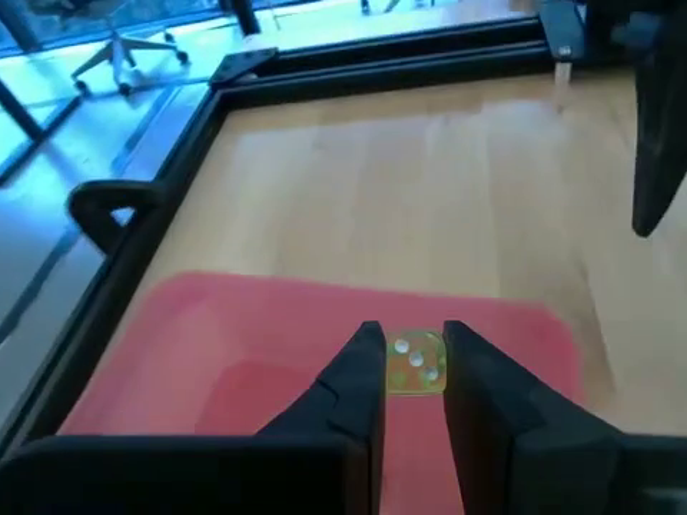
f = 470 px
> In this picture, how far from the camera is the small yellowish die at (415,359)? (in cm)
9.4 centimeters
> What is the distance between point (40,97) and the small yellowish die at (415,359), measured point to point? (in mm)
2874 millimeters
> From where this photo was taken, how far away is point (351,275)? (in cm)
30.3 centimeters
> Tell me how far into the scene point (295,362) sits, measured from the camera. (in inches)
9.8 inches
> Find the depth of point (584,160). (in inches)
13.1 inches
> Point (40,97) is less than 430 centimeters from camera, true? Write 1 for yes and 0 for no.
1
